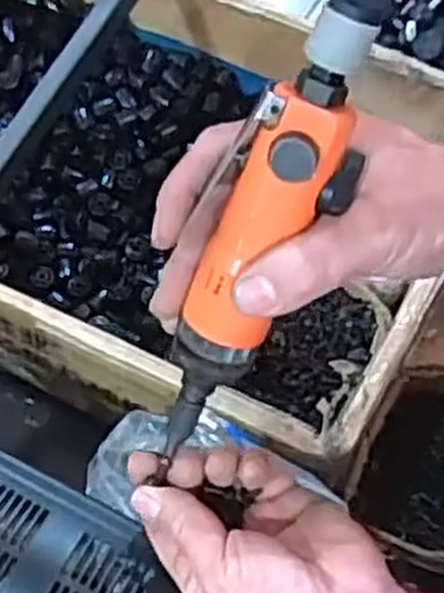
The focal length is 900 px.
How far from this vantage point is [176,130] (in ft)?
2.759

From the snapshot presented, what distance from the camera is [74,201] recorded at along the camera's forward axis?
2.691ft

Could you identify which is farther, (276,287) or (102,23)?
(102,23)

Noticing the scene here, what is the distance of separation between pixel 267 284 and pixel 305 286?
1.6 cm

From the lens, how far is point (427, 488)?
75.6 centimetres

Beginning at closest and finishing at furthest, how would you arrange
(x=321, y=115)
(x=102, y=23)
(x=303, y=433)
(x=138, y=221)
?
(x=321, y=115), (x=303, y=433), (x=102, y=23), (x=138, y=221)

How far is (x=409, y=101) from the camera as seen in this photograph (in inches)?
30.12

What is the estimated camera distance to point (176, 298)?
0.429m

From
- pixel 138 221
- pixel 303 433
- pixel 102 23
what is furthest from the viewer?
pixel 138 221

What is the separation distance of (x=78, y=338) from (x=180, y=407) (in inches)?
7.97

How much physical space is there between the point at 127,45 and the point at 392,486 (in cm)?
47.4

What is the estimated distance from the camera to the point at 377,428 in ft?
2.535

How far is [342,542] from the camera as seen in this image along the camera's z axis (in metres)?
0.449

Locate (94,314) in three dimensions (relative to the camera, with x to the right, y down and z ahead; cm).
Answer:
(-11.2, 1.6, 78.4)

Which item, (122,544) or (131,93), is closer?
(122,544)

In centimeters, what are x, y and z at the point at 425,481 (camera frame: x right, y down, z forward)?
(16.9, 15.5, 75.9)

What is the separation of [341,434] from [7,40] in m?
0.513

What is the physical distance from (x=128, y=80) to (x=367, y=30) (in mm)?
529

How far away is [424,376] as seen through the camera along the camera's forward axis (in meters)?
0.781

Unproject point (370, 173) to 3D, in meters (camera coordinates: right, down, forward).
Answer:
(0.063, -0.052, 0.398)

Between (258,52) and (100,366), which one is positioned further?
(258,52)

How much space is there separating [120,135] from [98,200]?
66 millimetres

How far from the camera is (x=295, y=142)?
37.0cm
